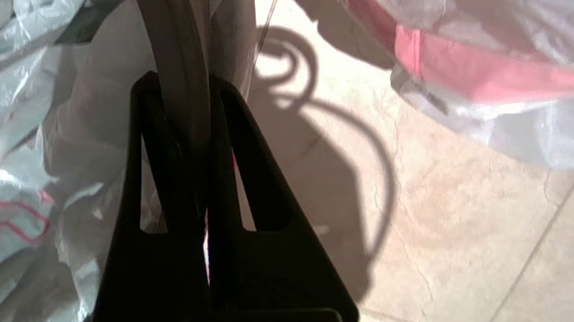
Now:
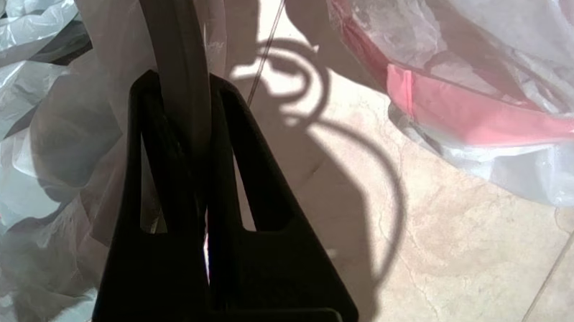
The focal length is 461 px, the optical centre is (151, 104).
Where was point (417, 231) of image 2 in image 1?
[411, 204]
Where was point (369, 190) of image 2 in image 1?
[362, 168]
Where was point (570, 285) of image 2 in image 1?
[556, 256]
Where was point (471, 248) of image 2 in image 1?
[463, 221]
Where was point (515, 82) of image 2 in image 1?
[525, 34]
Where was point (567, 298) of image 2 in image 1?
[552, 268]
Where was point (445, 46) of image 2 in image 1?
[454, 5]
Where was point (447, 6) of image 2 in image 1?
out of view
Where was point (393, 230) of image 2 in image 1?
[386, 205]
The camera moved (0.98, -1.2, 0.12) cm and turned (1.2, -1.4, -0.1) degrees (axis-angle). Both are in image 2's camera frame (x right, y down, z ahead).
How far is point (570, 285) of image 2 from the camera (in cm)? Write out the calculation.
Match in image 1: (556, 256)
Lens distortion: too large to triangulate
Depth by eye ~ 39.7 cm
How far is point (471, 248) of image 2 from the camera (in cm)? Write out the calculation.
Match in image 1: (463, 221)
Lens distortion: too large to triangulate
Depth by eye ~ 39.7 cm
